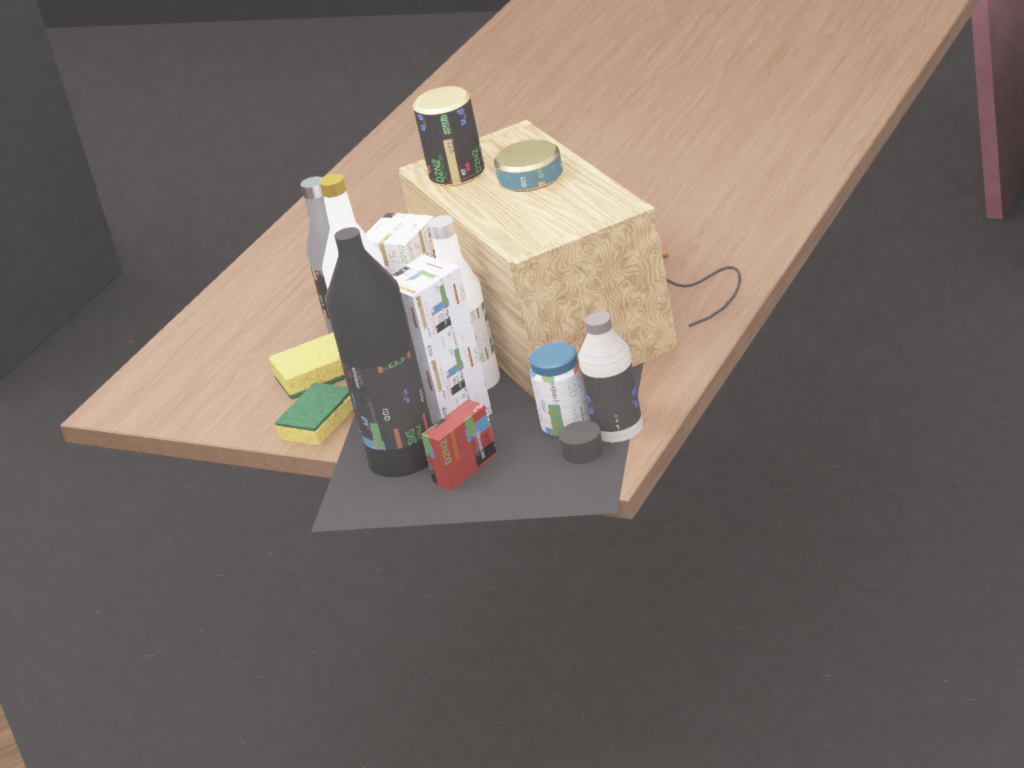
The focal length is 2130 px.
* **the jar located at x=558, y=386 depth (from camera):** 2.5 m
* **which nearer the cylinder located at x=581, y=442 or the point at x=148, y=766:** the cylinder located at x=581, y=442
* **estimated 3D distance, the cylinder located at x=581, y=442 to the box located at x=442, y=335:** 0.2 m
